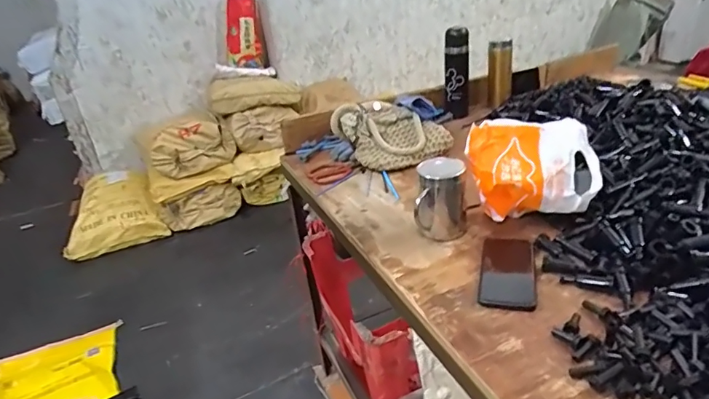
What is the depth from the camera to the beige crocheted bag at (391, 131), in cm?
111.9
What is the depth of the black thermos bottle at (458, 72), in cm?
128.0
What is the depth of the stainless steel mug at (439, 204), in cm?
78.8
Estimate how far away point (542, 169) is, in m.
0.73
